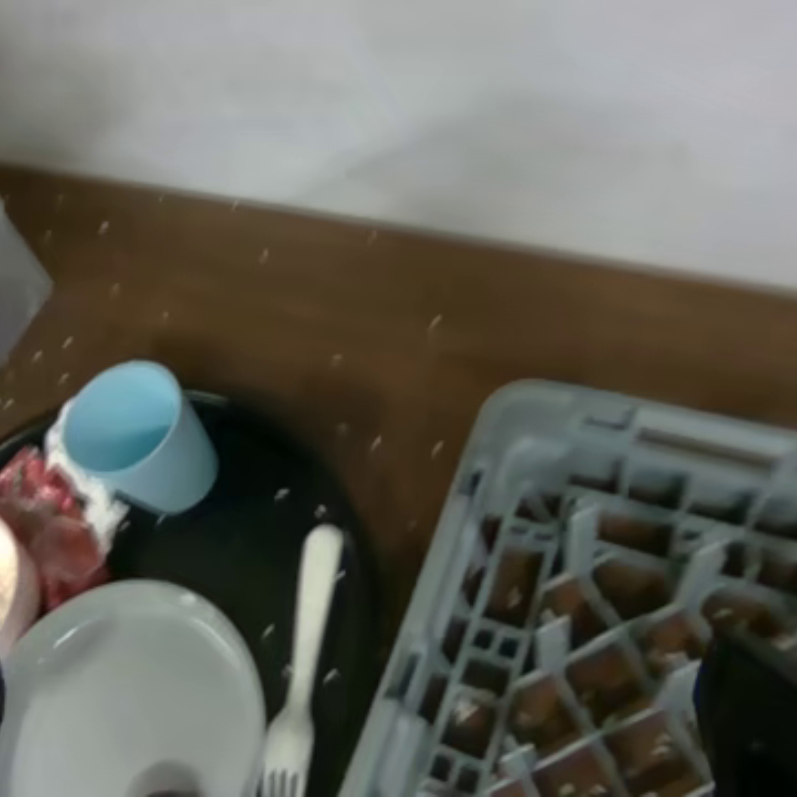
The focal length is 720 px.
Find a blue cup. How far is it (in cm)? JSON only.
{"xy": [160, 450], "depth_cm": 41.3}
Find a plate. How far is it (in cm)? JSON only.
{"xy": [136, 716], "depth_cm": 41.4}
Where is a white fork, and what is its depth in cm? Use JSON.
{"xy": [288, 733], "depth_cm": 37.6}
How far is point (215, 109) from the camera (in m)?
0.568
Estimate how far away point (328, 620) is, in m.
0.414
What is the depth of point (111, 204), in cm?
69.4
